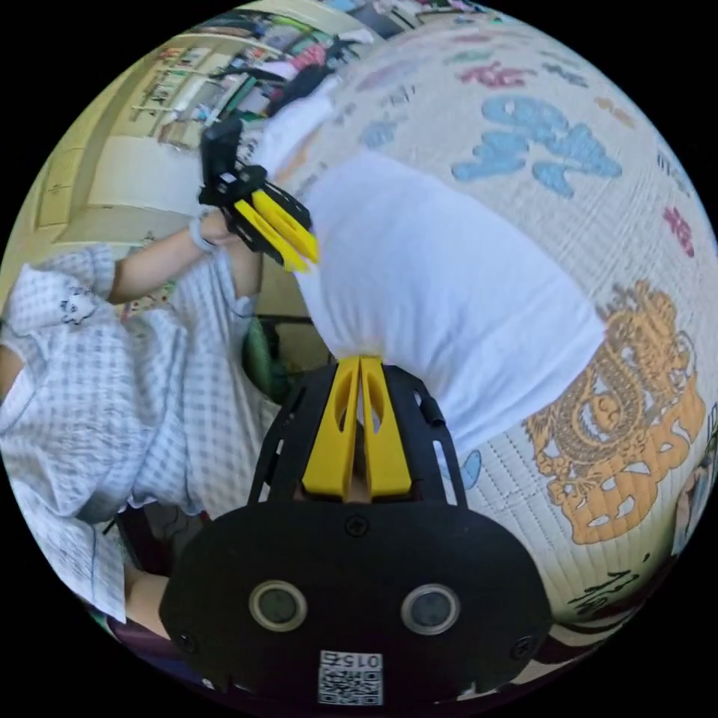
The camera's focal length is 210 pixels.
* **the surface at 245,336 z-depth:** 373 mm
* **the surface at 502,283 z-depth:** 102 mm
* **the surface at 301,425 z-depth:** 78 mm
